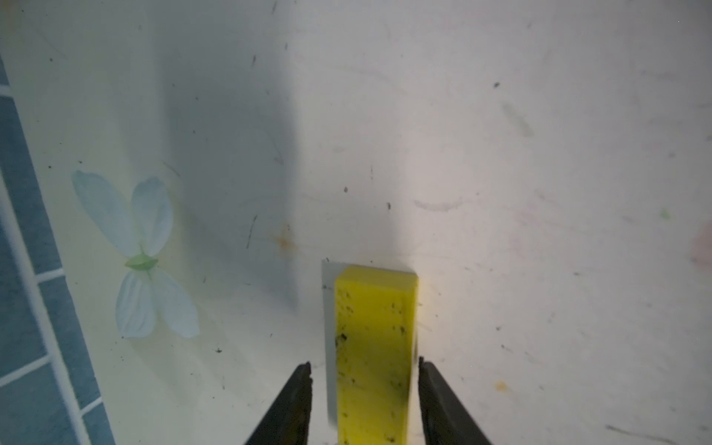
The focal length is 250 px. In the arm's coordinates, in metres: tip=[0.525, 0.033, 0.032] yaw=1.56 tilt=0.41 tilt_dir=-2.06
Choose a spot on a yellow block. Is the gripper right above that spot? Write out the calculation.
Yellow block: pixel (375, 327)
Where the gripper would land: (361, 373)
Offset right in the picture ≈ 0.005 m
Offset up in the picture ≈ 0.022 m
Picture right, in the arm's axes = (cos(yaw), sin(yaw)) = (cos(1.56), sin(1.56)) = (0.011, 1.000)
Picture up, in the arm's axes = (-sin(yaw), cos(yaw)) = (-1.000, 0.011)
Move = offset right × picture right + offset up × picture up = 0.005 × (0.011, 1.000) + 0.022 × (-1.000, 0.011) = (-0.022, 0.005) m
New position = tip + move = (0.525, 0.033) + (-0.022, 0.005) = (0.503, 0.038) m
Distance to move = √((-0.022)² + 0.005²) = 0.023 m
Lined up (within 0.02 m)? 0.023 ≥ 0.02, so no
